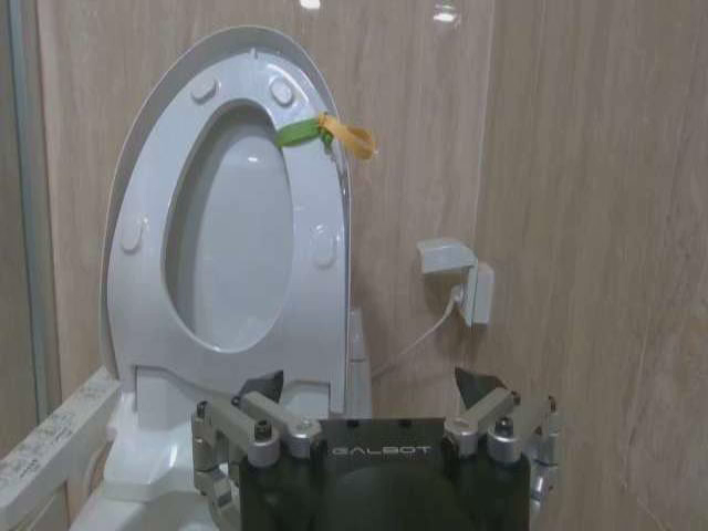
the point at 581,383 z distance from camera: 19 inches
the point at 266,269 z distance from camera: 24 inches
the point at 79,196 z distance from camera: 35 inches
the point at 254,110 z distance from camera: 24 inches
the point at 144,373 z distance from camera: 23 inches
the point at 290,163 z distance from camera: 22 inches
